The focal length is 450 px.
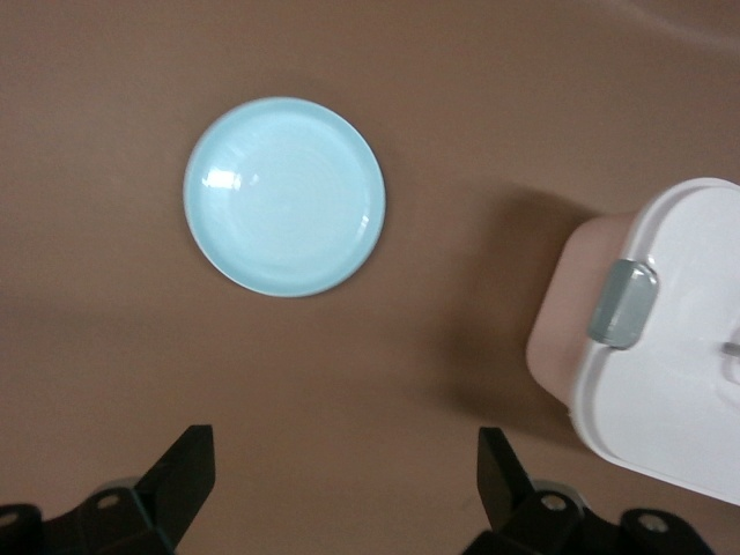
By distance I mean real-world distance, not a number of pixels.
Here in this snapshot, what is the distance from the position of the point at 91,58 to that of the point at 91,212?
5.48 inches

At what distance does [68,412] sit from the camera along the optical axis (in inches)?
16.96

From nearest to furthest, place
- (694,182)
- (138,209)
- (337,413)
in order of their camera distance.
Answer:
(694,182), (138,209), (337,413)

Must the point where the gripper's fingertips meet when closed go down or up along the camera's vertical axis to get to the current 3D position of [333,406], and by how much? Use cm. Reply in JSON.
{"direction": "down", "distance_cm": 6.7}

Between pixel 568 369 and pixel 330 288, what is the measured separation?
23.2 cm

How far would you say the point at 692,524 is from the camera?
0.54 m

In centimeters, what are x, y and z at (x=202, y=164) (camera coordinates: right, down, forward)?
(-15.9, -11.0, 41.6)

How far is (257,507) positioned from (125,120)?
404 millimetres

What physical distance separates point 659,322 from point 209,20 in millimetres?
468

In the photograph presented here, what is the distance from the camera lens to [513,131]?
46.8 centimetres

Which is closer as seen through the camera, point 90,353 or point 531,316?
point 90,353

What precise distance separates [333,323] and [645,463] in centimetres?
29.5

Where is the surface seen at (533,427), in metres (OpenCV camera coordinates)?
(0.179, 0.163, 0.501)

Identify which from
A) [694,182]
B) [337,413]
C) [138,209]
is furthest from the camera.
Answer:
[337,413]

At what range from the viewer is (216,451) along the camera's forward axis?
0.45 m

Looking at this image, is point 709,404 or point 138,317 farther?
point 138,317

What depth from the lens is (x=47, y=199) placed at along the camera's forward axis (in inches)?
16.19

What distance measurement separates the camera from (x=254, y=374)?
453 millimetres

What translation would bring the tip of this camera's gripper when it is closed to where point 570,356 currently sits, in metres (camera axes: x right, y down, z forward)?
(0.176, 0.000, 0.210)

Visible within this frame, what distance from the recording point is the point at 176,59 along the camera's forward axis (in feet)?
1.36

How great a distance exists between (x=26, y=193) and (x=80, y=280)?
0.09 metres

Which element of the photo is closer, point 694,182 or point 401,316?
point 694,182

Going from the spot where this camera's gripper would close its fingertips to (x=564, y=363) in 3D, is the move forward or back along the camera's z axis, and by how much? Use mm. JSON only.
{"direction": "forward", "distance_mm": 224}

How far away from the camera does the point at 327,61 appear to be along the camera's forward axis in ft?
1.43

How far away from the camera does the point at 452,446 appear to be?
1.607ft

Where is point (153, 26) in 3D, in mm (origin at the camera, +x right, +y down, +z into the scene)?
(-204, -237, 410)

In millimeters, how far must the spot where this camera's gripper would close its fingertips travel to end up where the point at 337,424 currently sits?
319
